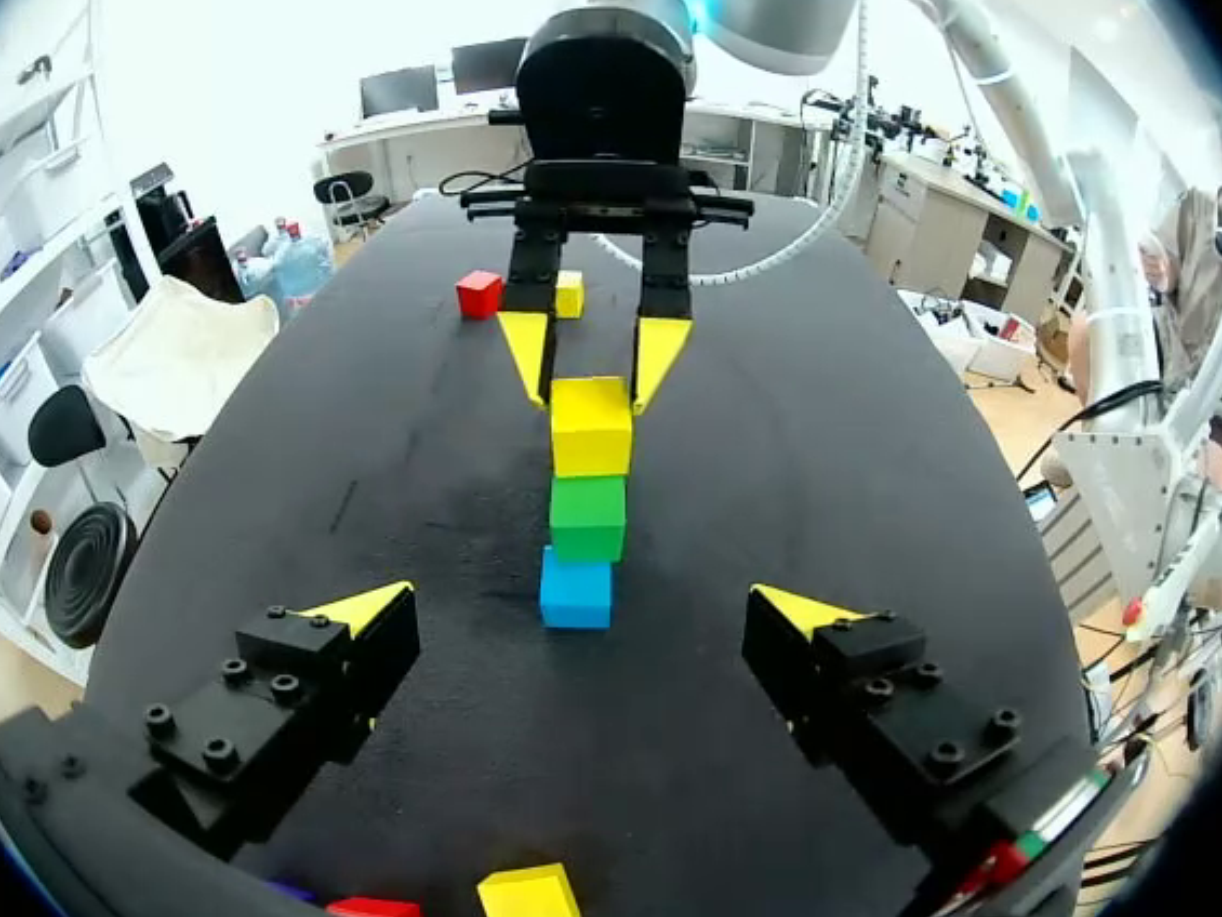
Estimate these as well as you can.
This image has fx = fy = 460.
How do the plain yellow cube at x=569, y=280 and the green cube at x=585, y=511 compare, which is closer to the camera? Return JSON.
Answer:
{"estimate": "green cube"}
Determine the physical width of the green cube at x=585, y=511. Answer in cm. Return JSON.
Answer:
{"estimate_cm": 3.0}
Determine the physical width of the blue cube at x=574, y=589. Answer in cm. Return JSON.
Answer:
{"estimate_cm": 3.0}
